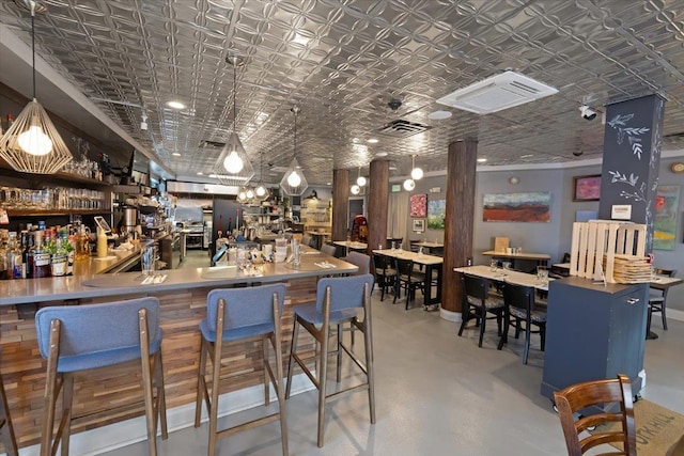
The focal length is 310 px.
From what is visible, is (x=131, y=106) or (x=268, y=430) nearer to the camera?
(x=268, y=430)

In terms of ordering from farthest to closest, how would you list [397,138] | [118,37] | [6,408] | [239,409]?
[397,138] > [239,409] > [118,37] > [6,408]

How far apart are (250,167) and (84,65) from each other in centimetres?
150

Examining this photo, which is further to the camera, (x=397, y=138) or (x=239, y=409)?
(x=397, y=138)

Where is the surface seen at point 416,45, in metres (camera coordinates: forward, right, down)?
(2.11, 0.51, -1.25)

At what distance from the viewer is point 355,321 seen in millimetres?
2451

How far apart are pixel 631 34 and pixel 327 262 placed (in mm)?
2734

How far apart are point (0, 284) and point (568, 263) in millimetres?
7691

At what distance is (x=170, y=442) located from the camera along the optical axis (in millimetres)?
2098

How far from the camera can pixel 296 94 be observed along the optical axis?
120 inches

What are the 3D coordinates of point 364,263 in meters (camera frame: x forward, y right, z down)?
(3.33, 0.25, 0.38)

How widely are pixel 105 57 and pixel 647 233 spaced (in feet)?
15.7

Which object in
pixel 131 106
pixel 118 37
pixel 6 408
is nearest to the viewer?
pixel 6 408

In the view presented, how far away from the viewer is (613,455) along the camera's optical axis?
117 centimetres

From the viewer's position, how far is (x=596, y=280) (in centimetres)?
269

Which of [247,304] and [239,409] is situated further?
[239,409]

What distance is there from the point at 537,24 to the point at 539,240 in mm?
5964

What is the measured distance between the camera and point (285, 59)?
2.36 m

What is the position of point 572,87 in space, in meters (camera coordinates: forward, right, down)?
(2.66, 1.98, -1.22)

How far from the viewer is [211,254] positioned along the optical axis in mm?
9305

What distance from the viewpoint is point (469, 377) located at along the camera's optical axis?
3.06m

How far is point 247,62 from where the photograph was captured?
242 centimetres

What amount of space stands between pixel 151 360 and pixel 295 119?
2988 mm
